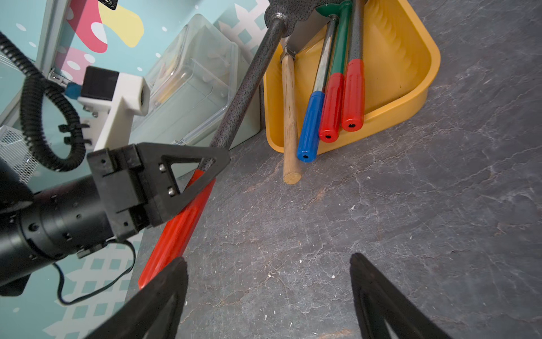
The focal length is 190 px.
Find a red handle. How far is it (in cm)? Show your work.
Pixel: (354, 86)
Opposite edges: (344, 94), (364, 96)
Span in the image = √((364 - 344)² + (96 - 94)²) = 20 px
Actual span ≈ 2.5 cm
Distance from the camera = focal length · actual span / span in the image = 190 · 2.5 / 20 = 23.8 cm
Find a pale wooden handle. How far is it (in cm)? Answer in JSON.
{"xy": [292, 167], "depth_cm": 24.5}
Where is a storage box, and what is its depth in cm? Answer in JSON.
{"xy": [401, 55], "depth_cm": 30.8}
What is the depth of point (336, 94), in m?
0.264
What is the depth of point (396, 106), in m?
0.225
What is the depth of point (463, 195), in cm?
21.6
